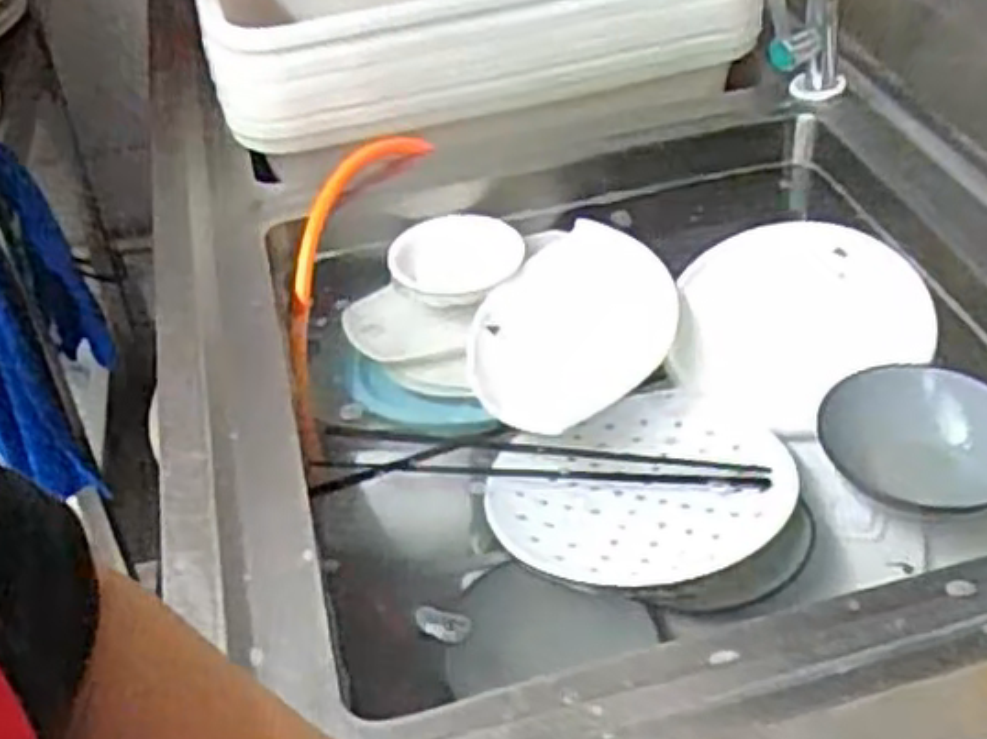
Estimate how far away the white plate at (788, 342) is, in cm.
86.4
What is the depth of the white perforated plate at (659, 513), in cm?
75.7
